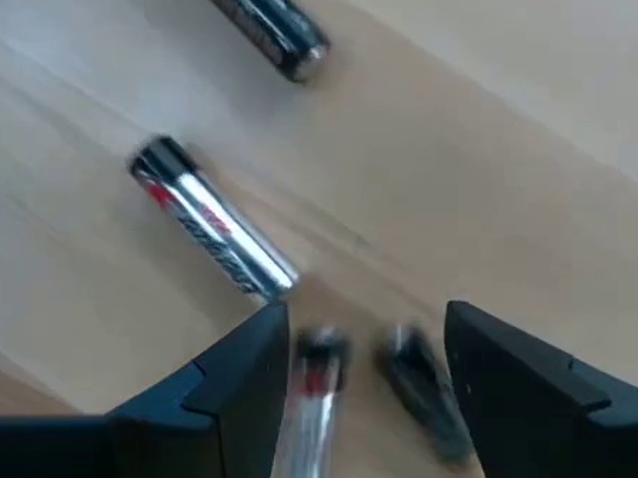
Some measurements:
Input: What would it take, sideways and vertically, for the arm to point at the silvery battery seen at (167, 174)?
Output: 49 millimetres left and 31 millimetres up
Input: What would it take, sideways and vertically, for the arm to point at the coppery battery seen at (261, 12)?
Output: 26 millimetres left and 68 millimetres up
Input: How deep is the coppery battery seen at (261, 12) relative to the fingertips, in the gripper's pointing direction?
Output: about 25 millimetres
Input: remaining gripper advance to the silvery battery seen at (167, 174)?
Output: about 15 millimetres
